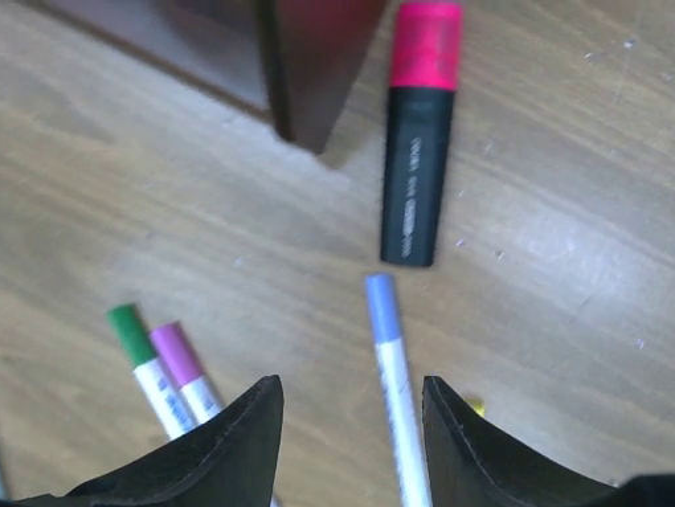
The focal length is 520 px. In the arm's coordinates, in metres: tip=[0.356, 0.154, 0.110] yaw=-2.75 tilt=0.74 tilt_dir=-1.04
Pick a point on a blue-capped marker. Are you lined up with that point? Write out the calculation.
Blue-capped marker: pixel (389, 347)
Going straight down, the gripper lands at: (383, 336)
Offset right in the picture ≈ 0.003 m
Offset up in the picture ≈ -0.005 m
Picture right, in the arm's axes = (cos(yaw), sin(yaw)) = (cos(-2.75), sin(-2.75)) = (-0.924, -0.382)
Picture up, in the arm's axes = (-sin(yaw), cos(yaw)) = (0.382, -0.924)
Move = offset right * picture right + offset up * picture up = 0.003 * (-0.924, -0.382) + (-0.005) * (0.382, -0.924) = (-0.005, 0.003) m
Target = tip + move = (0.356, 0.154) + (-0.005, 0.003) = (0.351, 0.157) m
Distance to move = sqrt((-0.005)^2 + 0.003^2) = 0.006 m
Lined up (within 0.02 m)? 0.006 < 0.02, so yes
